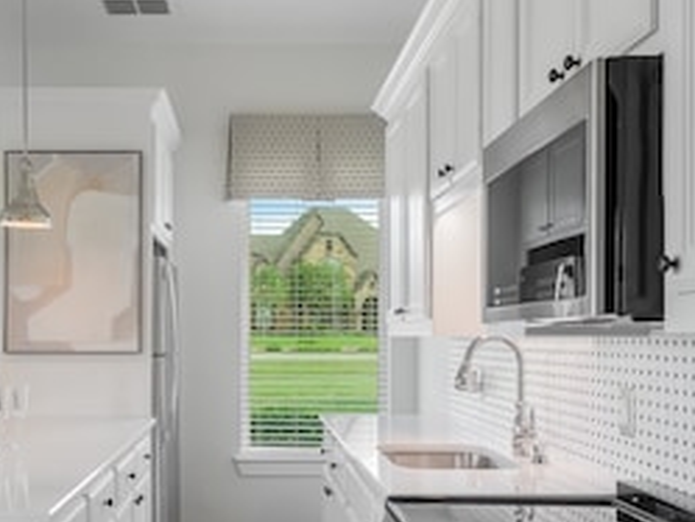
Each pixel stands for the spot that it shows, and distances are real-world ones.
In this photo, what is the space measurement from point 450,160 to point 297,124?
2208 millimetres

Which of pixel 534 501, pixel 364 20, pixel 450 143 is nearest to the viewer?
pixel 534 501

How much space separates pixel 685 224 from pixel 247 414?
3.77 m

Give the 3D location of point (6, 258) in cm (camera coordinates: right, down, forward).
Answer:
(-162, -1, 389)

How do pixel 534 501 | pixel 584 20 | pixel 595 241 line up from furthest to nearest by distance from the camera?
pixel 534 501
pixel 584 20
pixel 595 241

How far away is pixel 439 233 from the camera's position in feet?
10.2

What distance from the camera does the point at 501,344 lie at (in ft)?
10.8

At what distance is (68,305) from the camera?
392 centimetres

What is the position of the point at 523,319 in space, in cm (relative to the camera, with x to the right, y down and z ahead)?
(37, 13, 187)

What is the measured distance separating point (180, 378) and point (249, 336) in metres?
0.48

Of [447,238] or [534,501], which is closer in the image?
[534,501]

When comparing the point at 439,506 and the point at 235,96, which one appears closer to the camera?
the point at 439,506

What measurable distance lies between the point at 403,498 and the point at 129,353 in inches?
87.6

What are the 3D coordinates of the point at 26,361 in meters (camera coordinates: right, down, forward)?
(-1.54, 0.48, 3.90)

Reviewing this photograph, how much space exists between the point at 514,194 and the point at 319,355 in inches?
123

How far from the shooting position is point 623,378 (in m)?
2.25

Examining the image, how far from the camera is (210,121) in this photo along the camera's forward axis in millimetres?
4888

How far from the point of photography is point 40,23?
14.7 ft

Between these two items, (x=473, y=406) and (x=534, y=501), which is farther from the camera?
(x=473, y=406)

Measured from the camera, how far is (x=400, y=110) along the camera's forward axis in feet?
12.3

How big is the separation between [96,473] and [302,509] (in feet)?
8.75

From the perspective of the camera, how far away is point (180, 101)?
4883 millimetres

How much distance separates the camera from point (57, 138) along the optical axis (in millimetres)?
4013
